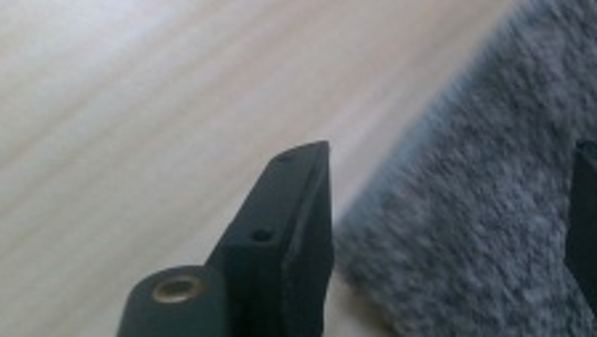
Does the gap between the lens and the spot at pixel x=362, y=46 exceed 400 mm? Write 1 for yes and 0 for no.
0
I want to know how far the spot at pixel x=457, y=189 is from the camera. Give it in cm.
About 12.5 cm.
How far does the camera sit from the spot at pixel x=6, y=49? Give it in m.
About 0.178 m.
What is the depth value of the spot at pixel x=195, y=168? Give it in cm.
About 15.6 cm.
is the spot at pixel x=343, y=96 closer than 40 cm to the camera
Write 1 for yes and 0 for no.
1
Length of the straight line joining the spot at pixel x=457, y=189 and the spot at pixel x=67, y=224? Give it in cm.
About 9.4 cm.
